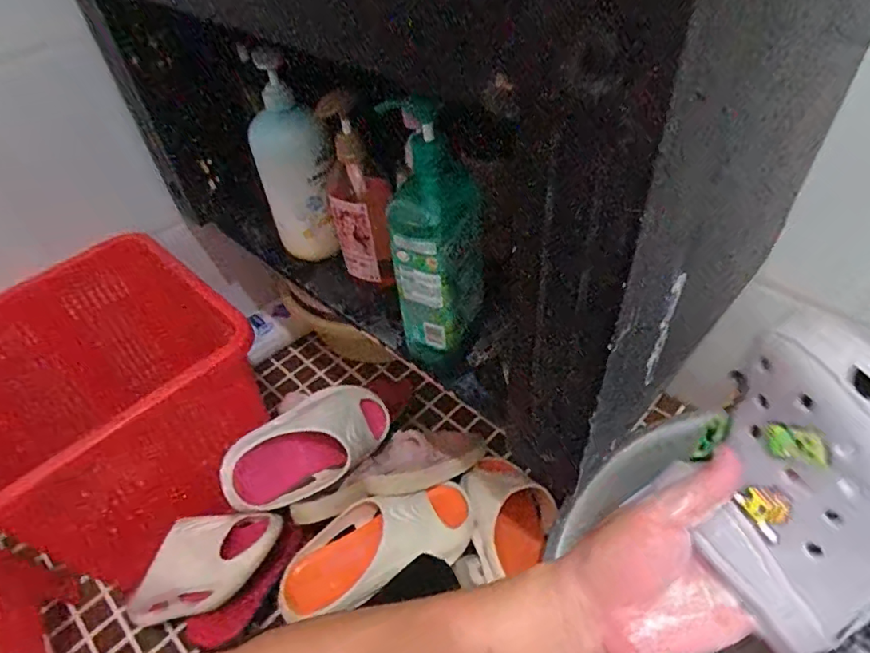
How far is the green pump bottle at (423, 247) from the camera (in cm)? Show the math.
Edge pixels: (420, 97), (447, 355)
Physical size ≈ 24.5 cm
Size in pixels = √((447 − 420)² + (355 − 97)²) = 259 px
Focal length ≈ 540 px
Distance from the camera = focal length × physical size ÷ size in pixels = 540 × 24.5 ÷ 259 = 51.1 cm
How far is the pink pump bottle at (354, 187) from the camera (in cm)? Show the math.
Edge pixels: (344, 90), (372, 284)
Physical size ≈ 22.4 cm
Size in pixels = √((372 − 344)² + (284 − 90)²) = 196 px
Distance from the camera = focal length × physical size ÷ size in pixels = 540 × 22.4 ÷ 196 = 61.7 cm
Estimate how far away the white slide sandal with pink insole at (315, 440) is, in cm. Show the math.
Edge pixels: (225, 499), (383, 401)
Physical size ≈ 26.4 cm
Size in pixels = √((383 − 225)² + (499 − 401)²) = 186 px
Distance from the camera = focal length × physical size ÷ size in pixels = 540 × 26.4 ÷ 186 = 76.6 cm
